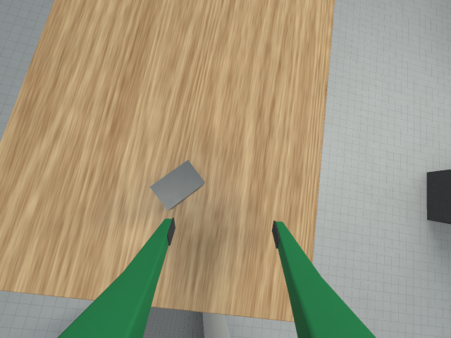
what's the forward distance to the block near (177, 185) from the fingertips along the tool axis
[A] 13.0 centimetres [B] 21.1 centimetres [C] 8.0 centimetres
A
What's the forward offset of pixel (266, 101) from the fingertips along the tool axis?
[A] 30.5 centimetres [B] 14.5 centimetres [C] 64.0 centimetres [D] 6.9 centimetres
A
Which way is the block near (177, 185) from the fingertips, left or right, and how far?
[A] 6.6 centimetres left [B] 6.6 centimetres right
A
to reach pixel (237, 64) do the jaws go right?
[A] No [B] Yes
B
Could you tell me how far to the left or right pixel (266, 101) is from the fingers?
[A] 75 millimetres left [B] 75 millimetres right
B
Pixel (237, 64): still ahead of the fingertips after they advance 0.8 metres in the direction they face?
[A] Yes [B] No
B
